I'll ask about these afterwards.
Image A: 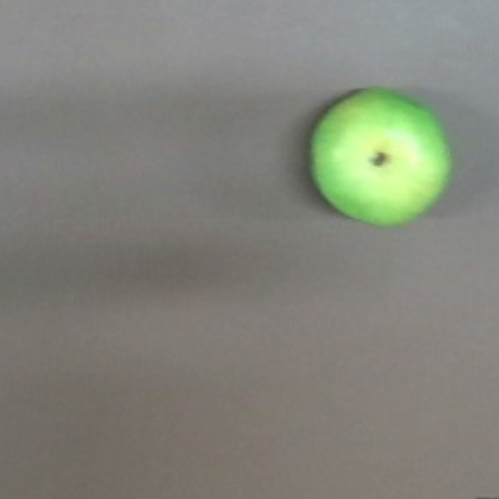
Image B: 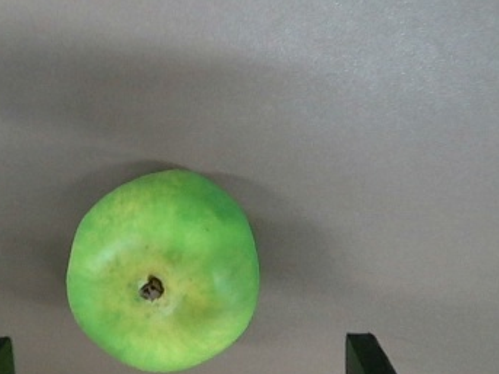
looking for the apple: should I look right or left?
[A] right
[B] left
[B]
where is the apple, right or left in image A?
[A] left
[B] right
[B]
